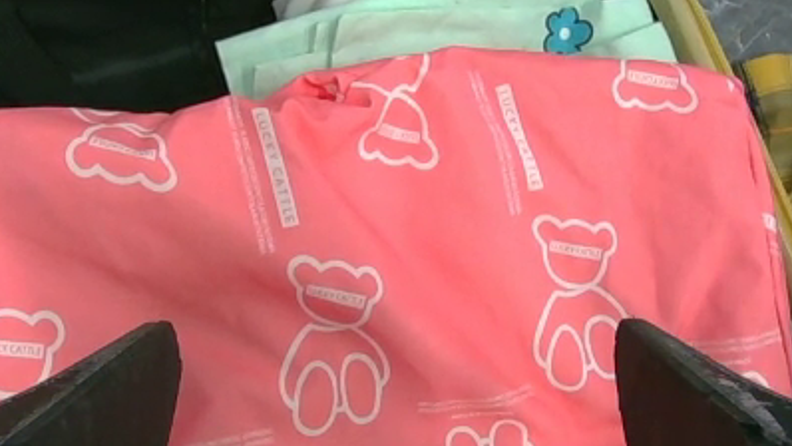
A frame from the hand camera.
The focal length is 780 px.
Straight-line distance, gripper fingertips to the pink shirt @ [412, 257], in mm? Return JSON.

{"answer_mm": 131}

